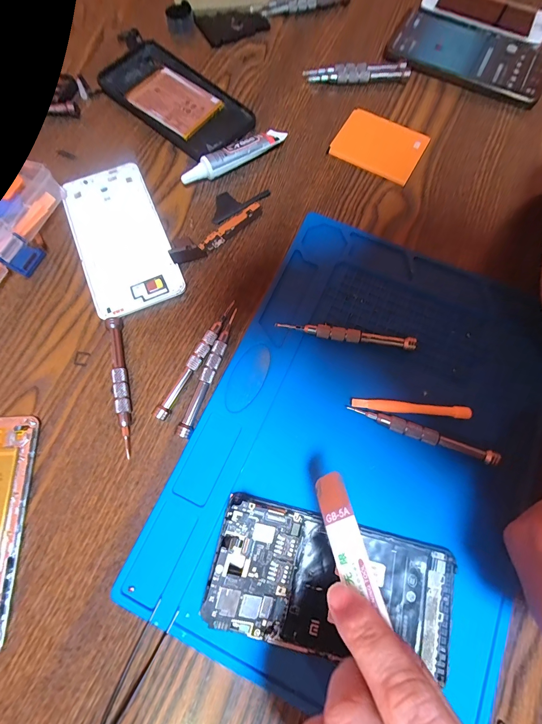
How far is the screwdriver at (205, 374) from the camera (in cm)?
22.9
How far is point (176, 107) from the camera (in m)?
0.301
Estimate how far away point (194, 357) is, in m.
0.228
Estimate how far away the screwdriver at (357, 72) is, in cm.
31.7
